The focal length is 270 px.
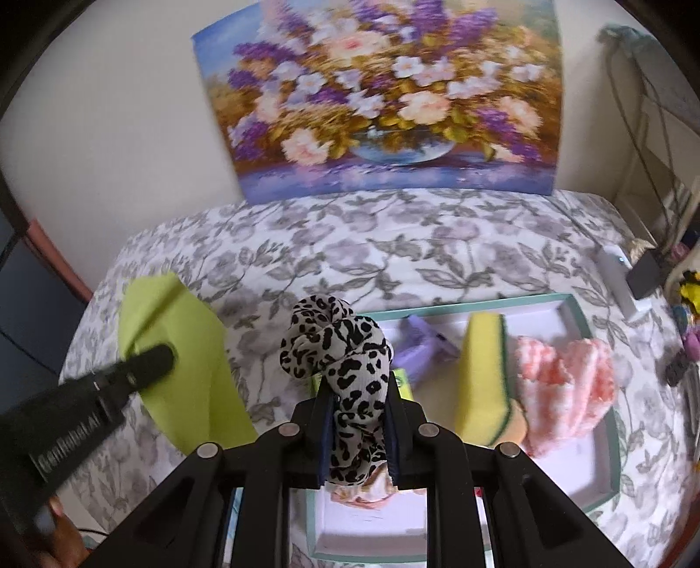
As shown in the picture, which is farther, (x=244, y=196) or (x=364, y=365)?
(x=244, y=196)

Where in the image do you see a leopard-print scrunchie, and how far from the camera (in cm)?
(337, 345), 10.8 cm

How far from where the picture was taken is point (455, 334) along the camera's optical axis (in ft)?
0.880

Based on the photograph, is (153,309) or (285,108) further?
(285,108)

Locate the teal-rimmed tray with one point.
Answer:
(610,437)

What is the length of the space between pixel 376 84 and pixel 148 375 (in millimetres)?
439

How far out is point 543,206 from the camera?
1.179ft

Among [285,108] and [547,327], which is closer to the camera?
[547,327]

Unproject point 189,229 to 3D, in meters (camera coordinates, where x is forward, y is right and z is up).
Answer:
(0.505, -0.372, 0.176)

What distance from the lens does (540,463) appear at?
0.176m

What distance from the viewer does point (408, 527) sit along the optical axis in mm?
174

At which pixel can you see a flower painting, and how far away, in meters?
(385, 96), 0.313 meters

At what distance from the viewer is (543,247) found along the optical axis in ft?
1.019

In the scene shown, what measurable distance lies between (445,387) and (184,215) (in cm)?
68.8

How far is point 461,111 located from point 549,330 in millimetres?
338

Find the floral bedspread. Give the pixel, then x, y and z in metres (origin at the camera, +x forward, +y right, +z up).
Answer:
(394, 245), at (0.346, 0.052, 0.082)

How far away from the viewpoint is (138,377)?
9.9 cm

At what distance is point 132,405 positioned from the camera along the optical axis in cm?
28.3

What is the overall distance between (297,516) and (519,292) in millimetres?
345

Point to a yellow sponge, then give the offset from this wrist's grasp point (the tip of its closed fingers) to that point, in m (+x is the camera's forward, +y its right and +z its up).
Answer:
(481, 376), offset (0.036, 0.086, -0.011)

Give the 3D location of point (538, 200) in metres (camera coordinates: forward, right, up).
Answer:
(0.369, 0.326, 0.191)

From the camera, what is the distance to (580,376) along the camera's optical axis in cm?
17.0
